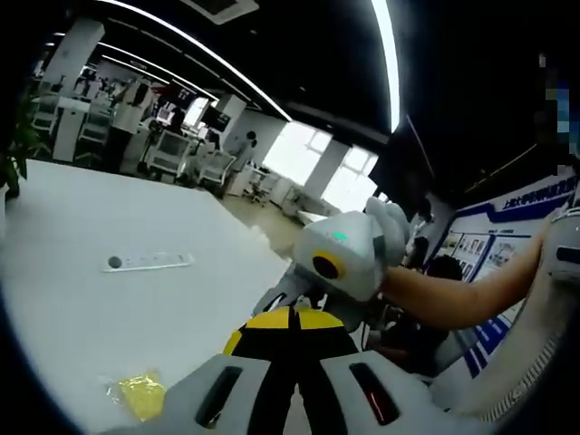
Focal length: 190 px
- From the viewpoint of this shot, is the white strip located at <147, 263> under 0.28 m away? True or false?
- false
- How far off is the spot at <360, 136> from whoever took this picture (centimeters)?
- 409.9 cm
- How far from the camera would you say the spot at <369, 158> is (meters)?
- 4.648 m
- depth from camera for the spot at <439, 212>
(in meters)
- 3.599 m
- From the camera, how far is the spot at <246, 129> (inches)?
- 235.6 in
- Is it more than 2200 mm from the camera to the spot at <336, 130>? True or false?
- true
